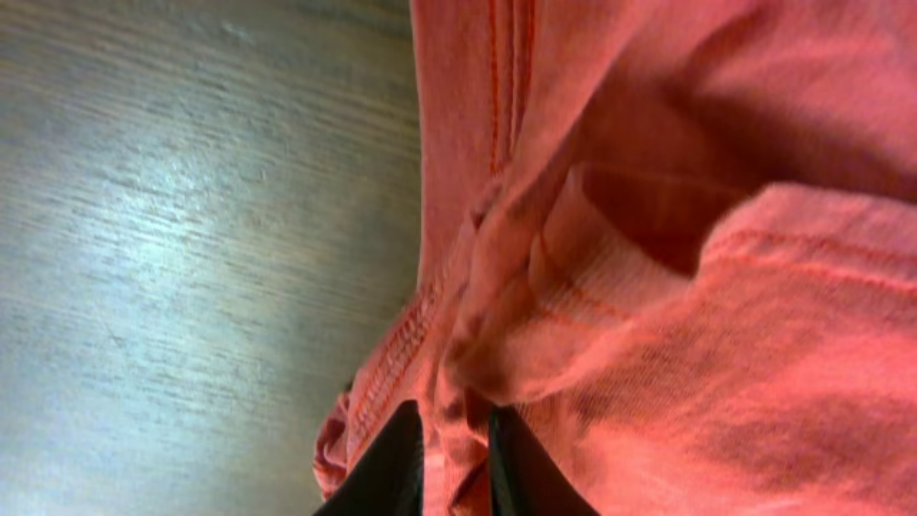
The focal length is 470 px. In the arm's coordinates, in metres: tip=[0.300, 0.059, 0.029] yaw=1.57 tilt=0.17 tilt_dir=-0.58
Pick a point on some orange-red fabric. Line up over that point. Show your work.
Orange-red fabric: pixel (742, 313)
Spot straight below the gripper: (460, 387)
Error right in the image: about 0.064 m
Error up in the image: about 0.011 m
Image right, in the arm's axes = (cos(yaw), sin(yaw)) = (cos(1.57), sin(1.57)) = (0.001, 1.000)
Image up, in the arm's axes = (-sin(yaw), cos(yaw)) = (-1.000, 0.001)
Move = error right * image right + error up * image up = 0.064 * (0.001, 1.000) + 0.011 * (-1.000, 0.001) = (-0.011, 0.064) m
Goal = tip + move = (0.300, 0.059) + (-0.011, 0.064) = (0.289, 0.123) m
Distance to move = sqrt((-0.011)^2 + 0.064^2) = 0.065 m
Lined up before the move (within 0.02 m)? 0.065 >= 0.02, so no
